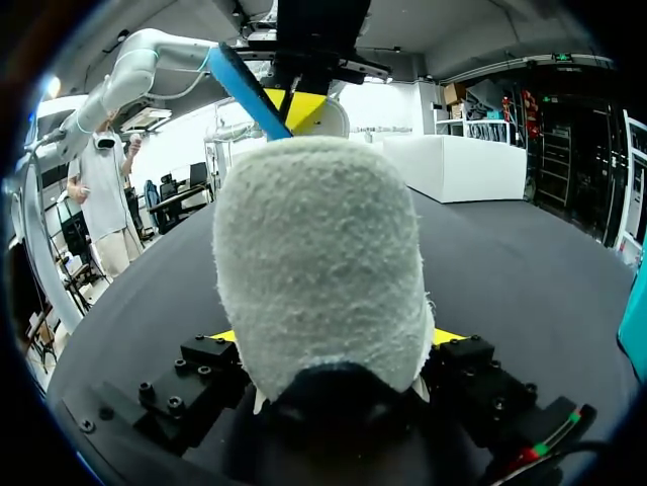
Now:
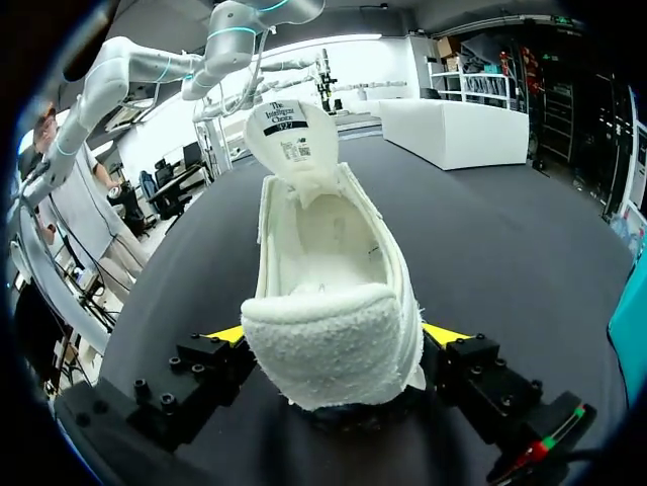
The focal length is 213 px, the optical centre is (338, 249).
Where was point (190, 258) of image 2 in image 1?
[178, 260]
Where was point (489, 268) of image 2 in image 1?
[489, 286]
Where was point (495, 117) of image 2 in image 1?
[495, 151]
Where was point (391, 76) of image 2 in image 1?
[398, 121]
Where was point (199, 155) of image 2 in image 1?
[205, 176]
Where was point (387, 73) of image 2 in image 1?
[394, 118]
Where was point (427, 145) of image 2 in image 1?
[426, 179]
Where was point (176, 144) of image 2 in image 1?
[184, 162]
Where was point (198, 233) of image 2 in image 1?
[191, 240]
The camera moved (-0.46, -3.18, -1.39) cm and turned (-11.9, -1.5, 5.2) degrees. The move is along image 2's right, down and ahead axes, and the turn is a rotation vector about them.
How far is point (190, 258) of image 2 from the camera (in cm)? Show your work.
Match in image 1: (178, 260)
Lens distortion: too large to triangulate
Depth by eye ≈ 29.8 cm
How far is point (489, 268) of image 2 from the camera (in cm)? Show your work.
Match in image 1: (489, 286)
Lens distortion: too large to triangulate
Depth by eye ≈ 17.6 cm
